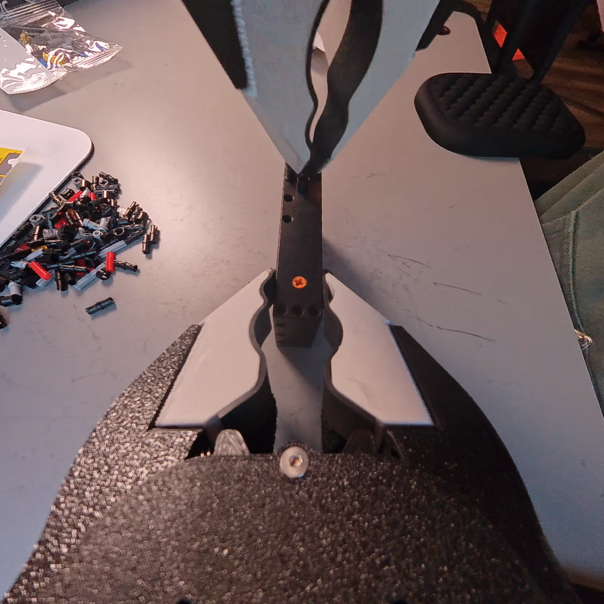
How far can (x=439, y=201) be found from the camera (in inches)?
9.39

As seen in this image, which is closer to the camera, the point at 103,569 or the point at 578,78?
the point at 103,569

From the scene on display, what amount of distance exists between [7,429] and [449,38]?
64.6 centimetres

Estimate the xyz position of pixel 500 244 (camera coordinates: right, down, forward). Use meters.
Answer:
(0.173, -0.050, 0.221)

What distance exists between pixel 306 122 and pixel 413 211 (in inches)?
6.58

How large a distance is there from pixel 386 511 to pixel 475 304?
194 mm

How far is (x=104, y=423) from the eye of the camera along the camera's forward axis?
2.57 inches

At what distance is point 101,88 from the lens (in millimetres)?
273

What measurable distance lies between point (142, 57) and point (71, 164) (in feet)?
0.629

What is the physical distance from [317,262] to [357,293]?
0.225ft

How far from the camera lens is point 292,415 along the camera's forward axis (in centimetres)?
15.4

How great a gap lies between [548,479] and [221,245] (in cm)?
26.2

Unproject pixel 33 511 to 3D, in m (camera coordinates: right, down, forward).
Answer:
(-0.135, 0.105, 0.127)

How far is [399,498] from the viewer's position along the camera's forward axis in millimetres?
47

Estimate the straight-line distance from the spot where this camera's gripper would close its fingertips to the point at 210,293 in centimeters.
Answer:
7.4

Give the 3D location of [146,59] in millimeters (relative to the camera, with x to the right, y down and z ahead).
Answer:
(-185, -289, 302)

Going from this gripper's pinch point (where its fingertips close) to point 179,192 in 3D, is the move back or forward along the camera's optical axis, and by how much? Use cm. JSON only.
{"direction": "forward", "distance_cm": 6.8}

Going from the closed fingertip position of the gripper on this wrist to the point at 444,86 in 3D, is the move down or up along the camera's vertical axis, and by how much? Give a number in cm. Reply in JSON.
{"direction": "up", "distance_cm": 23.0}

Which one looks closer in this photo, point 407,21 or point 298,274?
point 407,21

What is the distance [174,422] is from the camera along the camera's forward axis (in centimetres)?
6.3

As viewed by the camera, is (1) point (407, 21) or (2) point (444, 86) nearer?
(1) point (407, 21)

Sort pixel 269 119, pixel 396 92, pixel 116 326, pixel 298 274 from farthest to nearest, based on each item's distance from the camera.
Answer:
pixel 396 92
pixel 116 326
pixel 298 274
pixel 269 119

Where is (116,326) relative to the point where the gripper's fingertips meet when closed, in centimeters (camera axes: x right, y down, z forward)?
(-12.4, 3.1, 1.6)

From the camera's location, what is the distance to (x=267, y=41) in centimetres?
6.7

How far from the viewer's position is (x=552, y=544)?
0.136 m

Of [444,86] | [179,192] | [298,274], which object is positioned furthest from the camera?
[444,86]

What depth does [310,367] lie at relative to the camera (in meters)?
0.167
